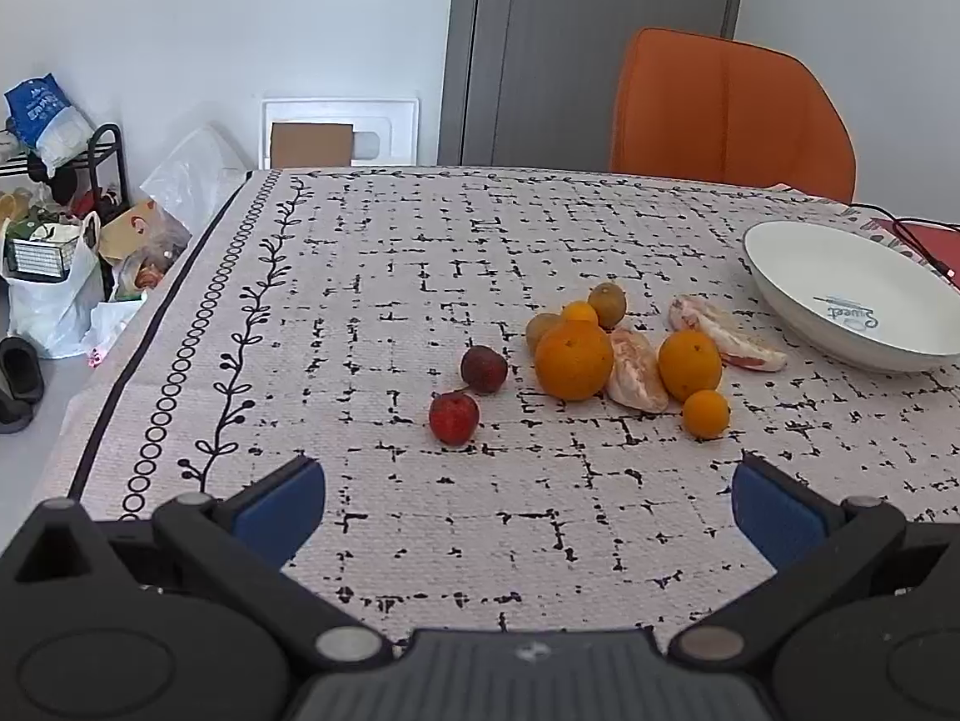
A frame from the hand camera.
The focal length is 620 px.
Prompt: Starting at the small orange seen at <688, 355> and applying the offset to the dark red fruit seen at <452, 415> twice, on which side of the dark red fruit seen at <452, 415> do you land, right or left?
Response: left

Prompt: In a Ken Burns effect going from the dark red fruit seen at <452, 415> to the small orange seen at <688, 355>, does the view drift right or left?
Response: right

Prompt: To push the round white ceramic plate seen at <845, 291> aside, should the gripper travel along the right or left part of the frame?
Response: right

